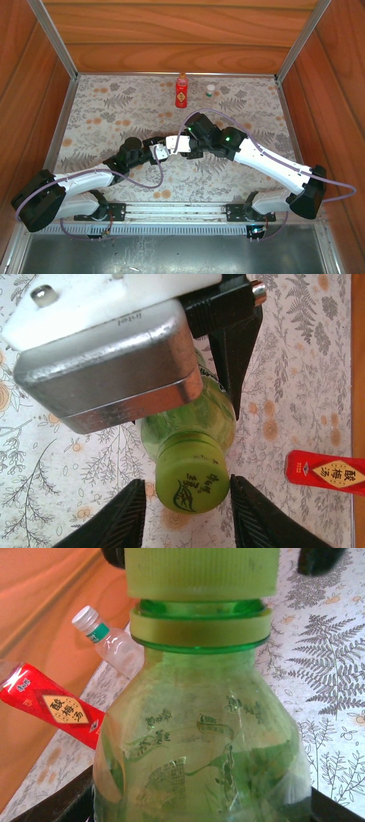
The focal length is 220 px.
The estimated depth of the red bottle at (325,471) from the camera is 13.5 in.
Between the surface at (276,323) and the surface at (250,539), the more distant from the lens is the surface at (276,323).
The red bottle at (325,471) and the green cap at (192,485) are 13.6 in apart.
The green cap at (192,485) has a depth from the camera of 3.3 in.
